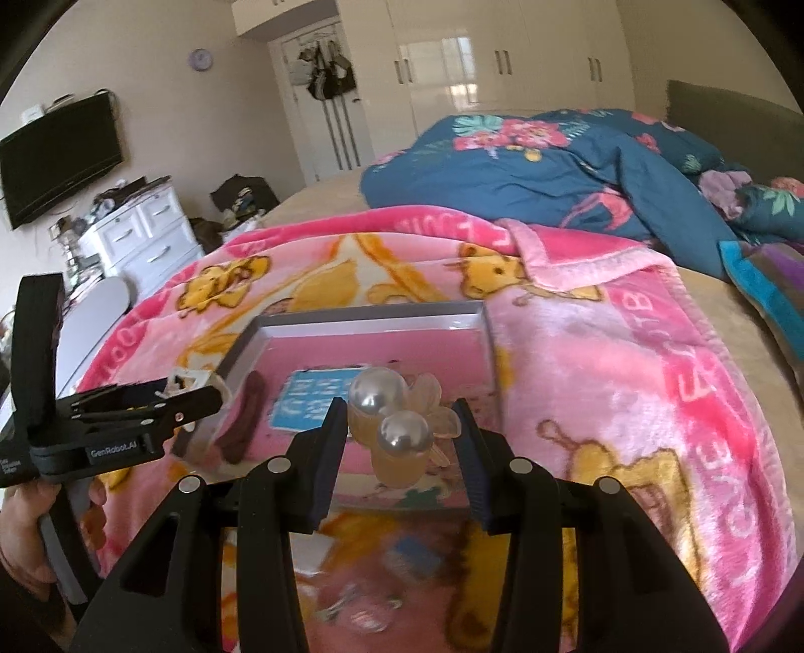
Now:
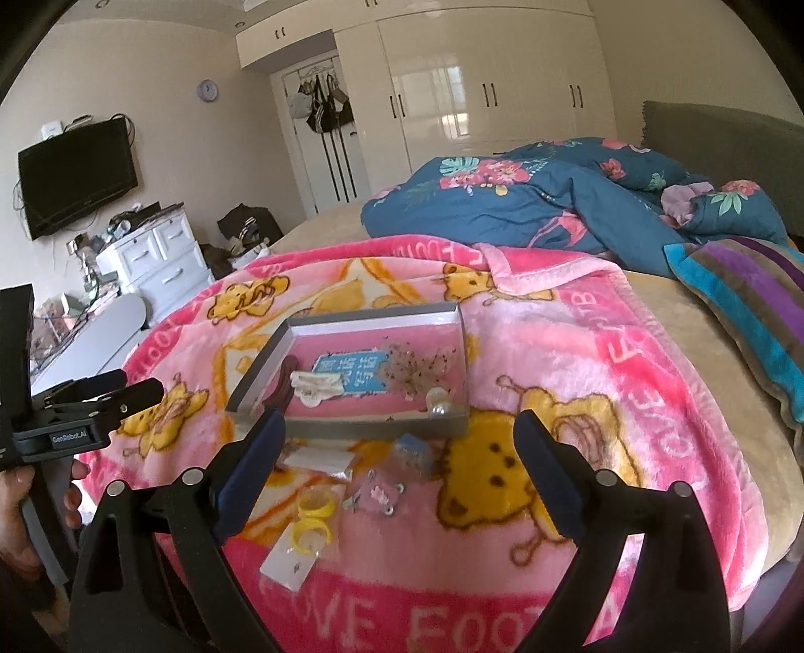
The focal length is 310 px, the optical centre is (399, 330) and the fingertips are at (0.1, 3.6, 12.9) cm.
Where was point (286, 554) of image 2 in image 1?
out of view
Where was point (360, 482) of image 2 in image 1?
[340, 584]
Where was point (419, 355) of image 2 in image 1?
[429, 380]
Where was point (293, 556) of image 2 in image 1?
out of view
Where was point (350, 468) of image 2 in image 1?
[328, 560]
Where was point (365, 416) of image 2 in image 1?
[348, 477]
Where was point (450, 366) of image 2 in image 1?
[474, 400]
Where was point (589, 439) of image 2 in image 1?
[654, 524]
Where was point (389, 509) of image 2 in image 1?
[379, 628]
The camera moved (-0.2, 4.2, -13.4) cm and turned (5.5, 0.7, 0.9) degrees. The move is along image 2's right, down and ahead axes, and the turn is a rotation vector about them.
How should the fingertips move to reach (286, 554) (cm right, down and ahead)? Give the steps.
Same point in image 1: out of view, so can't triangulate
Estimated depth ≈ 21.0 cm
Right of the camera ≈ -10.2 cm
Down from the camera ≈ 20.2 cm
Offset = (right, down, depth) - fingertips = (-10.2, 20.2, 21.0) - (0.1, 3.6, 12.9) = (-10.3, 16.6, 8.1) cm
Between the fingers? no
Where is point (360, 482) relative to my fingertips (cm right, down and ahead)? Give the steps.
Same point in image 1: (340, 584)
Lens distortion: too large to triangulate
Estimated depth ≈ 28.3 cm
Right of the camera ≈ -4.0 cm
Down from the camera ≈ 15.3 cm
Offset = (right, down, depth) - fingertips = (-4.0, 15.3, 28.3) - (0.1, 3.6, 12.9) = (-4.1, 11.7, 15.4) cm
Between the fingers? no
